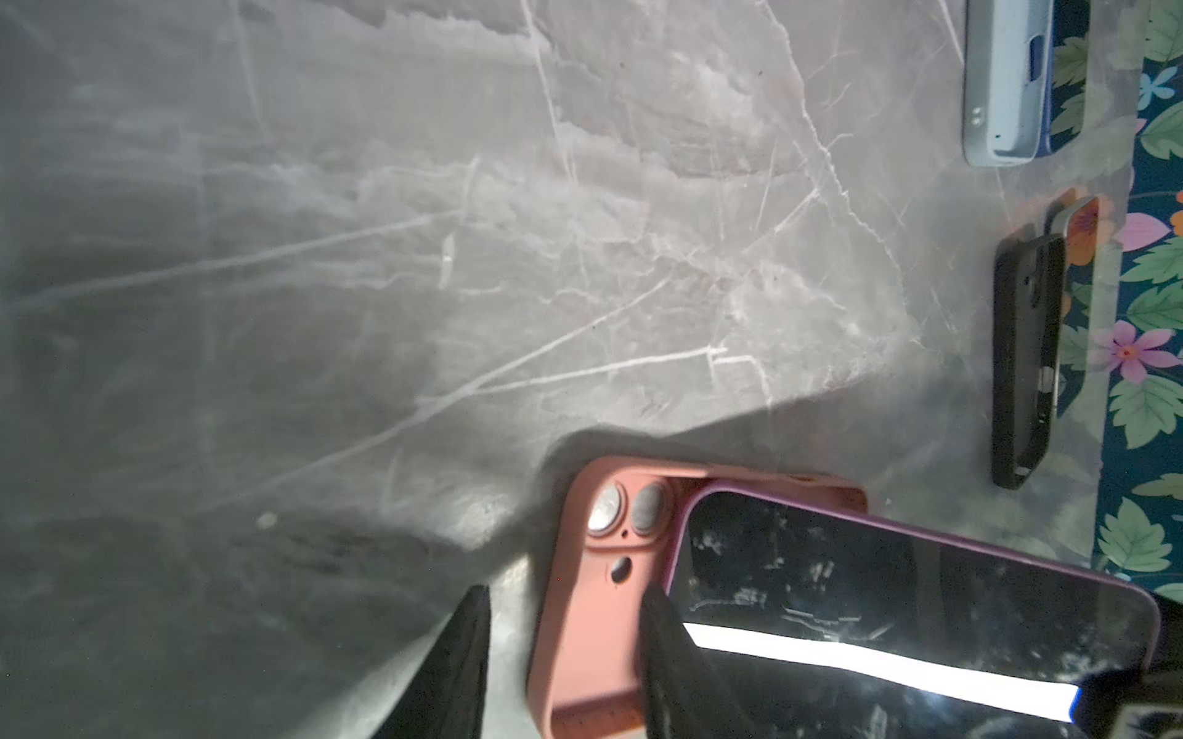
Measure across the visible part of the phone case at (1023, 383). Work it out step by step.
Actual size ≈ 15.4 cm
Edge pixels: (1018, 486), (1031, 241)
Size in the image = sqrt((1031 - 1018)^2 + (486 - 241)^2) = 245 px
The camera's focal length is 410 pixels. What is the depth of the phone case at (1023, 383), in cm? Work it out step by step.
Depth = focal length * actual size / size in the image = 410 * 15.4 / 245 = 25.8 cm
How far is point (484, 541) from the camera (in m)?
0.10
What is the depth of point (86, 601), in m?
0.07
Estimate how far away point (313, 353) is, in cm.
8.2
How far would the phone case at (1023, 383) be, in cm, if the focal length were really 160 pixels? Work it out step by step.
Depth = focal length * actual size / size in the image = 160 * 15.4 / 245 = 10.1 cm
